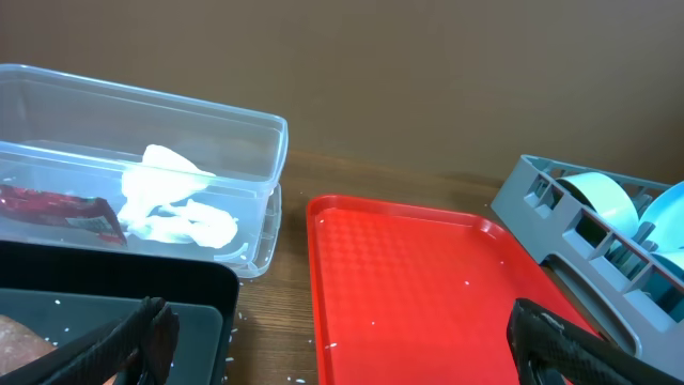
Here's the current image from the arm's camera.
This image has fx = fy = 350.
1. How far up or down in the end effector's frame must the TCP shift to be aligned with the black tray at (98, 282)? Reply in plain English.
The up/down move of the end effector in its own frame that lines it up with the black tray at (98, 282) is 0.110 meters down.
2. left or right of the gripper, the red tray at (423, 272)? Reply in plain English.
With the gripper as reference, the red tray at (423, 272) sits to the right.
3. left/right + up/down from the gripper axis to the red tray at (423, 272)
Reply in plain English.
To line the gripper up with the red tray at (423, 272) in its own frame, it should move 0.094 meters right and 0.184 meters down.
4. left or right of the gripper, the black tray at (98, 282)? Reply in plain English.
With the gripper as reference, the black tray at (98, 282) sits to the left.
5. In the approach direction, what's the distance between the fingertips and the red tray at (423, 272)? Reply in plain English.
The red tray at (423, 272) lies ahead of the gripper tips, along the gripper axis, by 0.247 meters.
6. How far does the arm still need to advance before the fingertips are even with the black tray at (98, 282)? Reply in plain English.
The along-axis distance from the fingertips to the black tray at (98, 282) works out to 0.140 meters.
